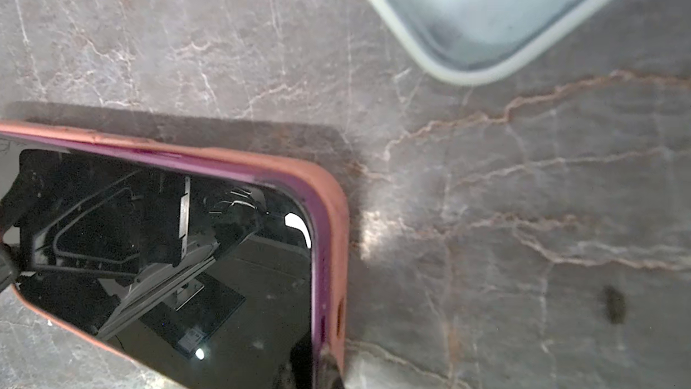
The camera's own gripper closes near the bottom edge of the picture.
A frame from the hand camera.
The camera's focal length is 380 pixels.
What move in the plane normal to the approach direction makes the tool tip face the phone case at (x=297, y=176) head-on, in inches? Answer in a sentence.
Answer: The alignment correction needed for the phone case at (x=297, y=176) in the gripper's frame is 0.0 inches left and 1.8 inches up.
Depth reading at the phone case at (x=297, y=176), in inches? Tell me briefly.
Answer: The phone case at (x=297, y=176) sits 3.6 inches from the camera.
